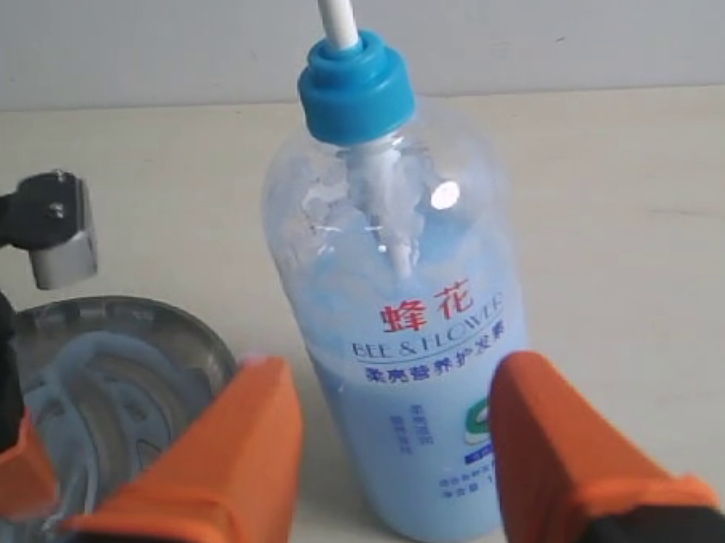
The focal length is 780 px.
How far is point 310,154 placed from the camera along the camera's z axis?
0.833 feet

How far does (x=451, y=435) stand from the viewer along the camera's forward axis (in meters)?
0.296

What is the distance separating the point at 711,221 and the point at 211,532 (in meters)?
0.437

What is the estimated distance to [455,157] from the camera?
250 millimetres

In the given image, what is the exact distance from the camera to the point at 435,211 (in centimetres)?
24.6

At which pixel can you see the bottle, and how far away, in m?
(403, 356), 0.265 m

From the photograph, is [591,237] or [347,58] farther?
[591,237]

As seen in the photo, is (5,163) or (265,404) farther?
(5,163)

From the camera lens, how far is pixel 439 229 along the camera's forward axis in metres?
0.247

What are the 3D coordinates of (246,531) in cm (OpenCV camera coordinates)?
(-1.1, 2.5, 8.1)

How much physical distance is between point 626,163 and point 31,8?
486 mm

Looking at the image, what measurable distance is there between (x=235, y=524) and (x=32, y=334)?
434 mm

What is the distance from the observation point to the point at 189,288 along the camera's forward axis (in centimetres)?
50.8

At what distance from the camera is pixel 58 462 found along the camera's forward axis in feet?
1.358

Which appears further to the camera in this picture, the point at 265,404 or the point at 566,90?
the point at 566,90

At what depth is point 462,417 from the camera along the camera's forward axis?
0.291 metres

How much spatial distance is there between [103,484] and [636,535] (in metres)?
0.375

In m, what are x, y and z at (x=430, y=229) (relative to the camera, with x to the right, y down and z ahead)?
(0.021, -0.013, 0.246)
